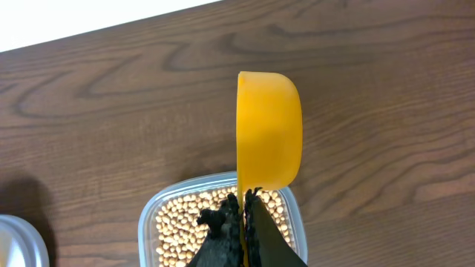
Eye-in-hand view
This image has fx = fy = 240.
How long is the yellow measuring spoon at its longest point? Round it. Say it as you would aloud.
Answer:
two inches
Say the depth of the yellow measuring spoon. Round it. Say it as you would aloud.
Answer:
four inches
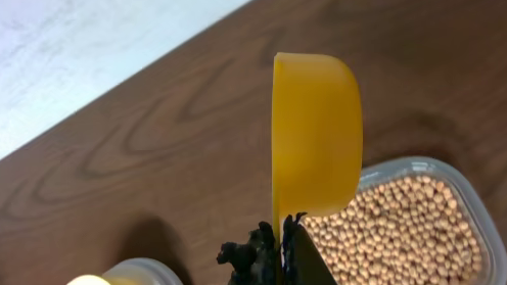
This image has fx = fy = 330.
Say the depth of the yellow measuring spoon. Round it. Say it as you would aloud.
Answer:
four inches
